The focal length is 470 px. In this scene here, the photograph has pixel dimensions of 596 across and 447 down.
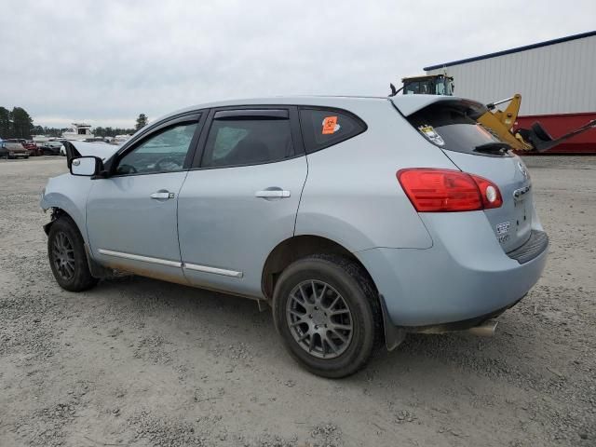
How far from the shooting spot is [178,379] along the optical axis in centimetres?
293

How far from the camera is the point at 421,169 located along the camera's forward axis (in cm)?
252

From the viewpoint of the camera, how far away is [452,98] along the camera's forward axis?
2.98 m

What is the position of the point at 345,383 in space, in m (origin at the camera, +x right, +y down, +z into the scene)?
(0.29, 0.96, 2.84)

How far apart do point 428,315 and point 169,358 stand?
1774 millimetres

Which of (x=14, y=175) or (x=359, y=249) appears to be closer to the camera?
(x=359, y=249)

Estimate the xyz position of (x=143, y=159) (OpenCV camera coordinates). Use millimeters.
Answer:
(-1272, -526, 3902)

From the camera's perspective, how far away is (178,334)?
3580 millimetres

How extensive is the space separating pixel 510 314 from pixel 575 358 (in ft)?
2.58

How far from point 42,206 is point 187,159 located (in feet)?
6.99

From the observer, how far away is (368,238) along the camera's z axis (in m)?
2.56

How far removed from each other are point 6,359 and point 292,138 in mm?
2439

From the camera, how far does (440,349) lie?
10.7 feet

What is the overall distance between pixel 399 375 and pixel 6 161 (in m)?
37.7

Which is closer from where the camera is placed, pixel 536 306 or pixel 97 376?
pixel 97 376

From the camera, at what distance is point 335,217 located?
105 inches

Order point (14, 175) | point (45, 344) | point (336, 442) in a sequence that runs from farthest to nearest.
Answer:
1. point (14, 175)
2. point (45, 344)
3. point (336, 442)

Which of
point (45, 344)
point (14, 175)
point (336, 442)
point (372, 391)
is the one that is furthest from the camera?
point (14, 175)

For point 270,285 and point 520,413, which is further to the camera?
point 270,285

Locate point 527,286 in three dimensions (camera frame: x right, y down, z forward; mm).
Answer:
(1313, 360, 2705)

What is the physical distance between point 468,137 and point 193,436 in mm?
2306

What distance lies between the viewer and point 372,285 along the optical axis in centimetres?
268

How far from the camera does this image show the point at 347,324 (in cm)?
278
